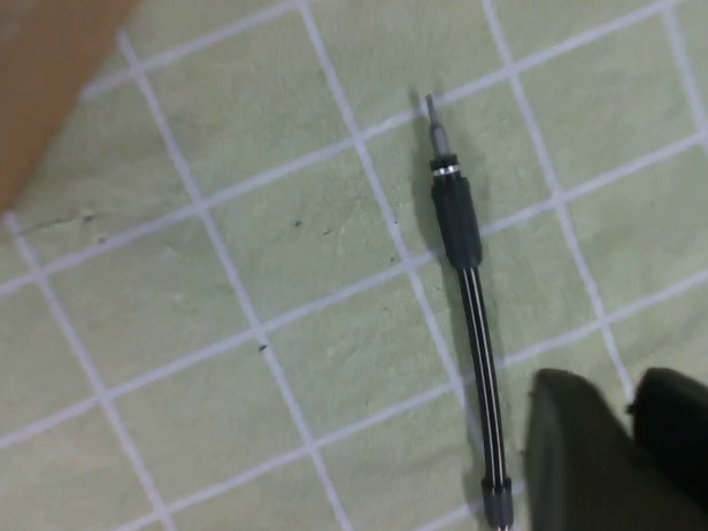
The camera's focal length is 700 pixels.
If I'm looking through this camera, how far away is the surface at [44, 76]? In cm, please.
15.5
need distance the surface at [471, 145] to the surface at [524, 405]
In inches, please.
3.2
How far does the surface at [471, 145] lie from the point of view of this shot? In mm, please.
201
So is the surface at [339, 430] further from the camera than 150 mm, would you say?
Yes.
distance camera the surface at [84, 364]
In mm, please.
199
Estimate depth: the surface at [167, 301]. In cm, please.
19.9
